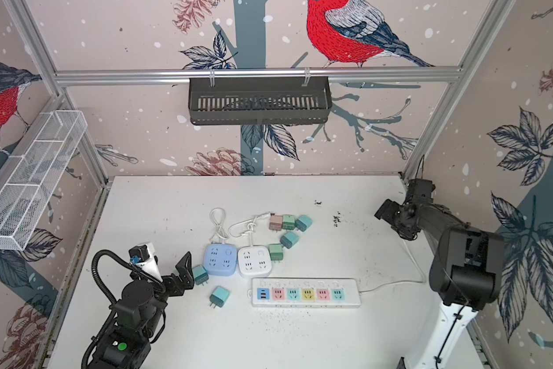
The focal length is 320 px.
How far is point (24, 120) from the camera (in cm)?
85.7
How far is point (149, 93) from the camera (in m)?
1.020
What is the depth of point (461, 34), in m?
0.871
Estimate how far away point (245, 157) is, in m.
1.221
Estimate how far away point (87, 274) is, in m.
0.985
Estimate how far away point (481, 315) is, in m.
0.902
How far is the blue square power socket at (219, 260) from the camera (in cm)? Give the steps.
Edge pixels: (219, 242), (219, 277)
True span ≈ 10.7 cm
Span in the image = 277 − 242 = 35 px
Distance from the camera = focal length × true span ÷ span in the image = 320 × 10.7 ÷ 35 = 97.8 cm
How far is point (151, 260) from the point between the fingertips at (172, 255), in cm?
11.2
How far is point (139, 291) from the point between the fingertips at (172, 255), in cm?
20.1
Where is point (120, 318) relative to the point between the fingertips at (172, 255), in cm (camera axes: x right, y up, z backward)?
-5.3, -8.1, 20.7
